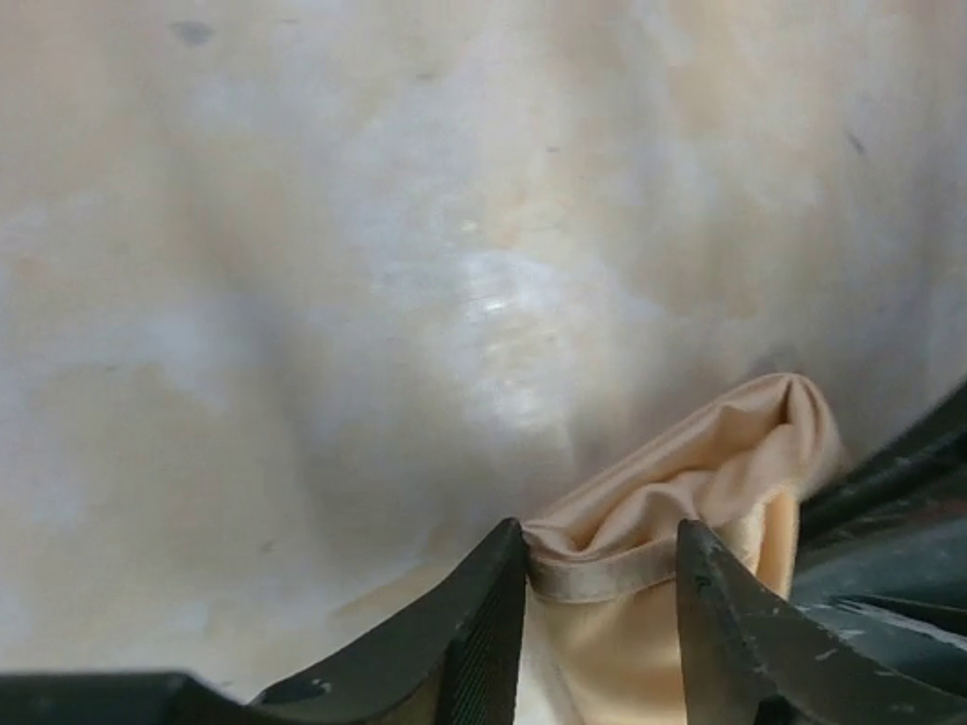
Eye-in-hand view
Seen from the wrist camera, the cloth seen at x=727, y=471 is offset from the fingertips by 1 inch right.
